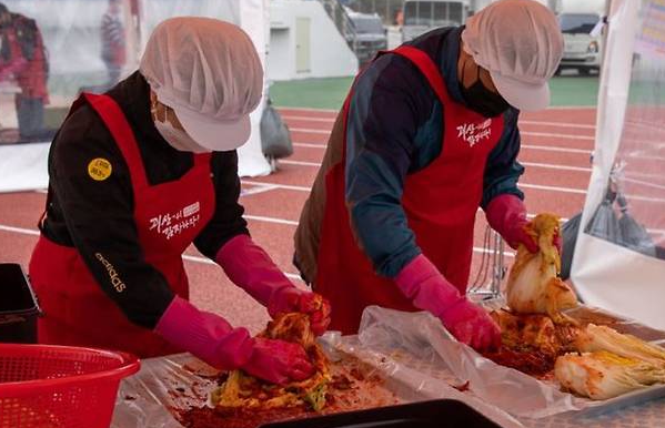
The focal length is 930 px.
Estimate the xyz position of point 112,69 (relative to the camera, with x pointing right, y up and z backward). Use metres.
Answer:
(-2.06, 1.36, -8.69)

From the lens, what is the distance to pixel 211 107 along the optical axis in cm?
196

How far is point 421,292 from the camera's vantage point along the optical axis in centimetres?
228

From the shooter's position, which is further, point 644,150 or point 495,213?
point 644,150

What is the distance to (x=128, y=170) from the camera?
2.05m

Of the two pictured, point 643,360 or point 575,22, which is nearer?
point 643,360

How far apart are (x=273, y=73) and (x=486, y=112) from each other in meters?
17.8

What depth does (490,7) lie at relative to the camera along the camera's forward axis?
2.41m

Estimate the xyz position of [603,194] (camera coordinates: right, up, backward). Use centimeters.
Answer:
(152, 11, -522)

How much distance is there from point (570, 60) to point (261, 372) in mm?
20051

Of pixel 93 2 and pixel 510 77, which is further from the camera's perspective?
pixel 93 2

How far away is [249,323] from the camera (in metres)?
5.07

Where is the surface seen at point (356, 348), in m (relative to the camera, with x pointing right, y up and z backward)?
(0.06, -0.32, -2.21)

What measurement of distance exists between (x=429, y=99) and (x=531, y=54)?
0.31m

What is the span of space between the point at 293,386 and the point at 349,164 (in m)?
0.73

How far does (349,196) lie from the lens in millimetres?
2439

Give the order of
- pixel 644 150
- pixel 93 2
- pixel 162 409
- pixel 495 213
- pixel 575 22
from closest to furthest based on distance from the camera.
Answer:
pixel 162 409, pixel 495 213, pixel 644 150, pixel 93 2, pixel 575 22

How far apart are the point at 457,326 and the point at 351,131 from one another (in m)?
0.62

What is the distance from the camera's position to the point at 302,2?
20212mm

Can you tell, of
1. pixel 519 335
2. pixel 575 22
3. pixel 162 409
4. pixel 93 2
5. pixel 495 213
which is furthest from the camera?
pixel 575 22

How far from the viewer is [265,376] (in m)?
1.94

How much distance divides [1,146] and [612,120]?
5.81m

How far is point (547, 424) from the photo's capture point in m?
1.84
